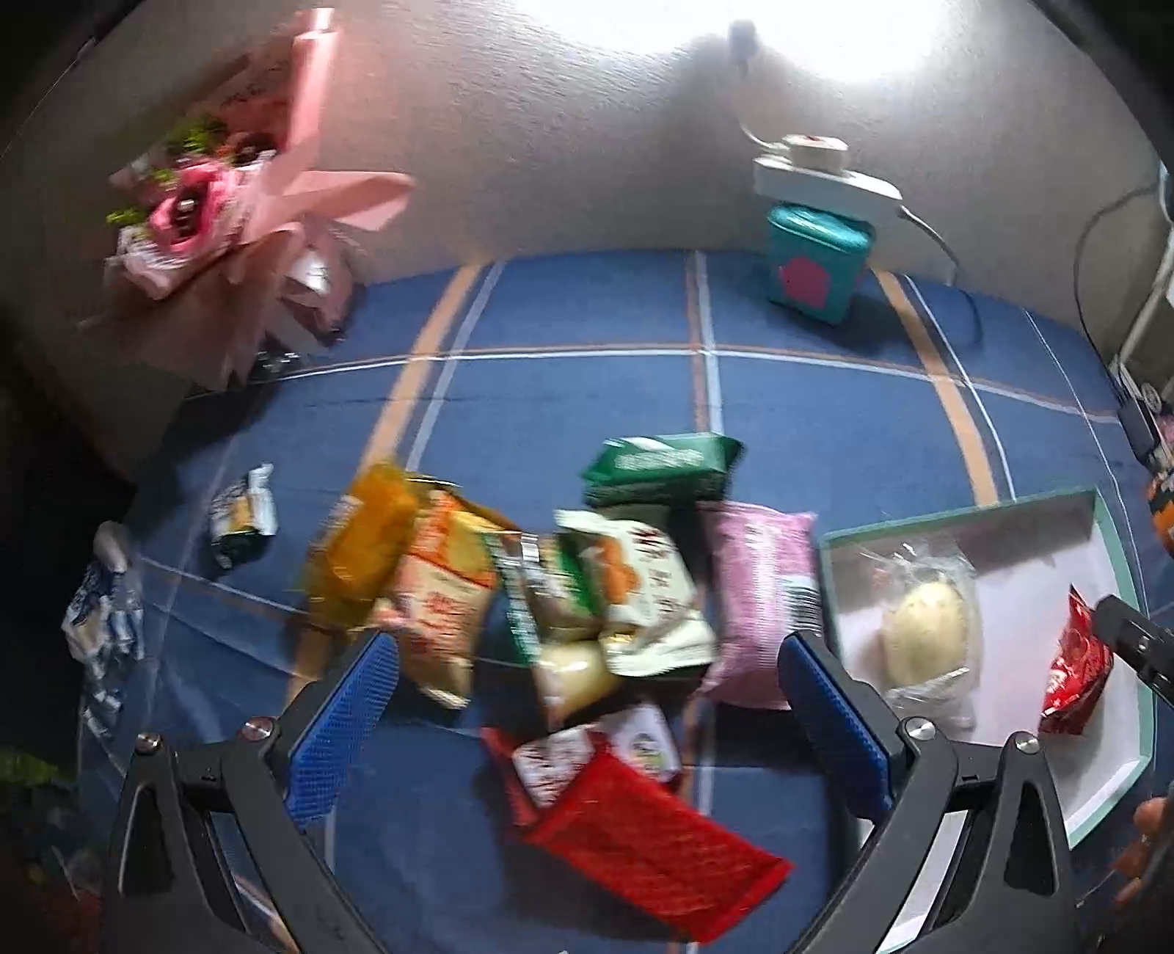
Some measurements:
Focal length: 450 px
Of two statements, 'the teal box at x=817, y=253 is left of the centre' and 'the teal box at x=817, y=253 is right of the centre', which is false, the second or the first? The first
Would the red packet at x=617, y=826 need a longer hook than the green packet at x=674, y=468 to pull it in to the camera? No
